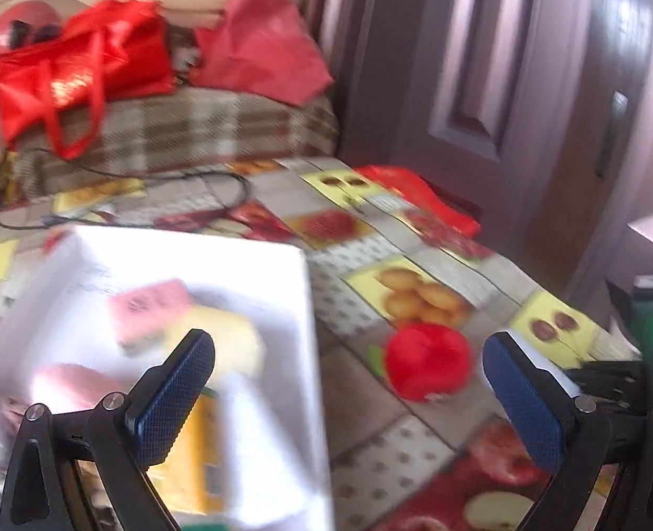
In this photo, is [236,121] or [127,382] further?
[236,121]

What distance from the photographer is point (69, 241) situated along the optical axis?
0.813ft

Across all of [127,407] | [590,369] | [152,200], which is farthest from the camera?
[152,200]

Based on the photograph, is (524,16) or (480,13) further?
(480,13)

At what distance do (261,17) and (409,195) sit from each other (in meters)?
0.535

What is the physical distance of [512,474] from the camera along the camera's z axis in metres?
0.168

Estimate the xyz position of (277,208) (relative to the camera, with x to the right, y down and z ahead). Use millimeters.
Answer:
(-69, -78, 442)

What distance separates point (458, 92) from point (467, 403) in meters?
0.693

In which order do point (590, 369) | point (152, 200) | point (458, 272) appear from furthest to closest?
point (152, 200) → point (458, 272) → point (590, 369)

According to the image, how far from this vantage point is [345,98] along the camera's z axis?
0.713 meters

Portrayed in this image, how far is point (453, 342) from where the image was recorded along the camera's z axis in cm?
21.9

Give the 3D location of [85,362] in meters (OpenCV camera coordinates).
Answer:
(-0.185, 0.076, 0.190)

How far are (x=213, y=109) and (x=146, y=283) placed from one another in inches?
16.93

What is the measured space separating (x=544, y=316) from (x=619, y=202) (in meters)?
0.339

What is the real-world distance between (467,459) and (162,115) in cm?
67.4

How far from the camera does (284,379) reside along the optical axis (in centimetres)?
22.3

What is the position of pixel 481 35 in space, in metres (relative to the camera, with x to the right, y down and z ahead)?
(0.345, -0.522, 0.539)

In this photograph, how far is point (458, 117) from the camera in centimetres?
66.4

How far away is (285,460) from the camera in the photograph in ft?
0.469

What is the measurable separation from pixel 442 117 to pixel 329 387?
710mm

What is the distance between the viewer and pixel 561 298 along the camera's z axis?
453 millimetres

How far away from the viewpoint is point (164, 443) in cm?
7.1

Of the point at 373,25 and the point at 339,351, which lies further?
the point at 373,25
